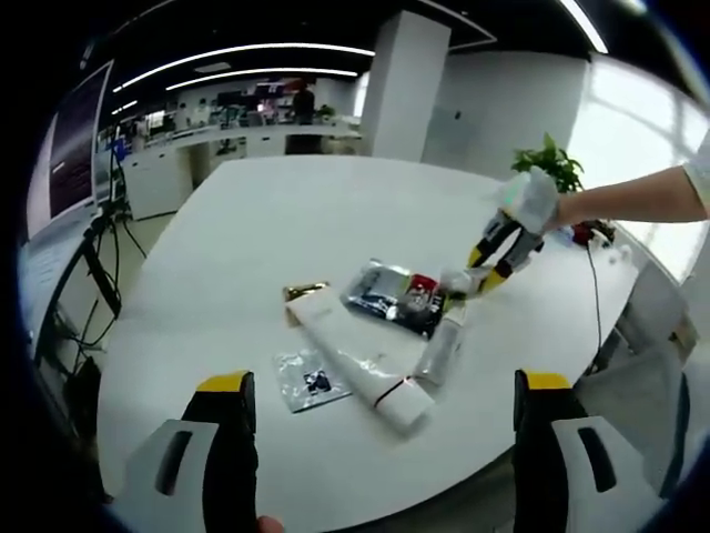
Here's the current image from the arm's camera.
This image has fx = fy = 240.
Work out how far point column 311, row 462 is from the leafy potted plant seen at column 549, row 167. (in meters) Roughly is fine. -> 1.2 m.
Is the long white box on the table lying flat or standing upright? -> Lying flat
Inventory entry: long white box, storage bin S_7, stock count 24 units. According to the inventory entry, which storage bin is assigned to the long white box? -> The long white box is assigned to storage bin S_7.
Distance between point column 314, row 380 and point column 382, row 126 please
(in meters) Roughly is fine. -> 2.8 m.
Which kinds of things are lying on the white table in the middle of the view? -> A long white box and several small packages
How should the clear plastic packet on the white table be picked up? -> Gently, by its edge
